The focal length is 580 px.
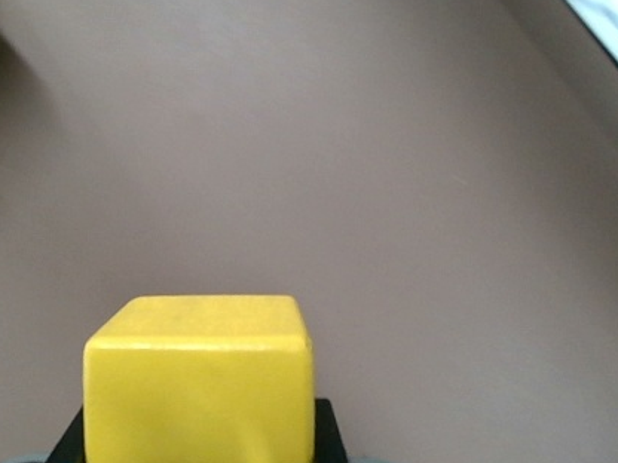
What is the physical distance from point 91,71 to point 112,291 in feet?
0.627

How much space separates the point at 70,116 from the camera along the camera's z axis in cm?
47.6

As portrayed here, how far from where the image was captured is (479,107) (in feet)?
1.641

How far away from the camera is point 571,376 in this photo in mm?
522

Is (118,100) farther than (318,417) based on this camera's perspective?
Yes

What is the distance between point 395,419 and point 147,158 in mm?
313

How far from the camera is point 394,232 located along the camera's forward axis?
50.2 cm

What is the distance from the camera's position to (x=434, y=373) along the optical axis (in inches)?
20.20

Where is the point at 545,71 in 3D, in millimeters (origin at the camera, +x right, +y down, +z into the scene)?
(198, -135, 502)

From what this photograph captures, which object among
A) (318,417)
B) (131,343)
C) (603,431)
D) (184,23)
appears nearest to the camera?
(131,343)

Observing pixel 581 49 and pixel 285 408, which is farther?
pixel 581 49

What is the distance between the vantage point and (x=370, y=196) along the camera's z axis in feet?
1.637

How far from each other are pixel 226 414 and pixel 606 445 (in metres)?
0.511

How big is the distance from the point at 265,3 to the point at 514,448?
0.442 m

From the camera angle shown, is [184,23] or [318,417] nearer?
[318,417]

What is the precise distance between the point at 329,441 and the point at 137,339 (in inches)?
1.96

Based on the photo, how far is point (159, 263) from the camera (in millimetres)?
490

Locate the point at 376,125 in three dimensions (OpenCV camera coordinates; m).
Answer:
(0.056, -0.090, 0.495)

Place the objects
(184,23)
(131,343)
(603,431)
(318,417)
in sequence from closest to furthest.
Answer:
(131,343) → (318,417) → (184,23) → (603,431)

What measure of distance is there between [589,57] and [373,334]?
0.297m

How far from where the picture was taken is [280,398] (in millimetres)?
126

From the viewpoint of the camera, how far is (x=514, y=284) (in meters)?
0.513

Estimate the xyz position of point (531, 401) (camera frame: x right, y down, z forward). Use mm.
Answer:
(191, 148, 521)
